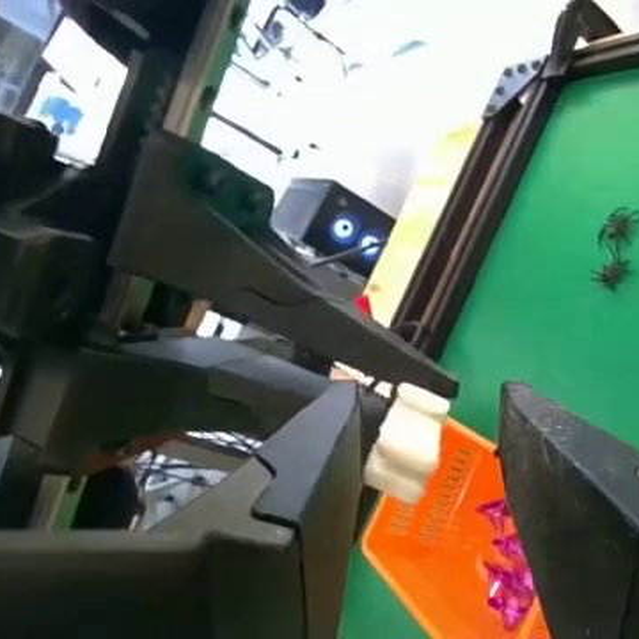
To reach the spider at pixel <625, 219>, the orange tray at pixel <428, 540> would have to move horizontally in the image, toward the right.
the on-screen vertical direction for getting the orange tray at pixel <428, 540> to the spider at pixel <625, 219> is up
